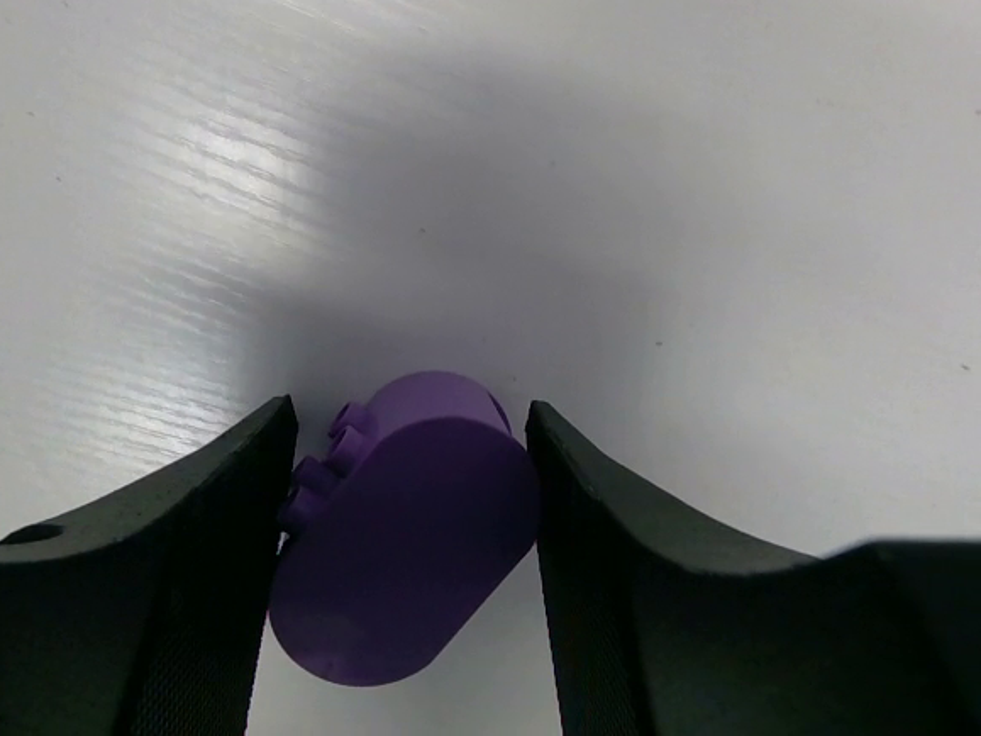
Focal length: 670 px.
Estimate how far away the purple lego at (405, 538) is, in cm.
13.5
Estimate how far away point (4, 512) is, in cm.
15.2
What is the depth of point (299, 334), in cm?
15.0
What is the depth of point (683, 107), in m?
0.147
